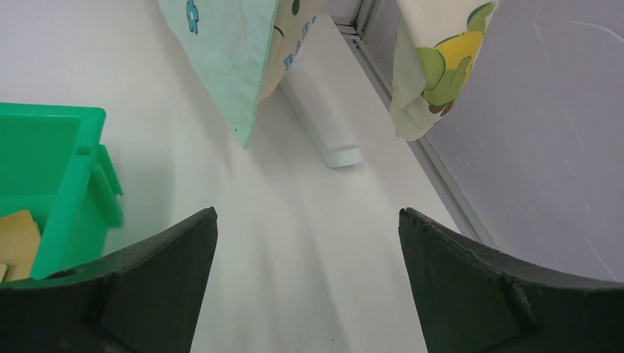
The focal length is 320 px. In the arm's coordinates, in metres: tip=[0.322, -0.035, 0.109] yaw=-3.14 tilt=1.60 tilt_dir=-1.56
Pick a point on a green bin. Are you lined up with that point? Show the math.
Green bin: at (42, 152)
Going straight down, the gripper lands at: (274, 293)
Gap right in the image ~ -0.155 m
Gap up in the image ~ 0.052 m
Image right, in the arm's axes = (cos(yaw), sin(yaw)) = (cos(-3.14), sin(-3.14)) = (-1.000, -0.002)
Image up, in the arm's axes = (-sin(yaw), cos(yaw)) = (0.002, -1.000)
Move = gap right * image right + gap up * image up = -0.155 * (-1.000, -0.002) + 0.052 * (0.002, -1.000) = (0.155, -0.052) m
Target = tip + move = (0.322, -0.035) + (0.155, -0.052) = (0.477, -0.087) m
Distance to move = sqrt(0.155**2 + (-0.052)**2) = 0.163 m
Lined up (within 0.02 m)? 0.163 >= 0.02, so no
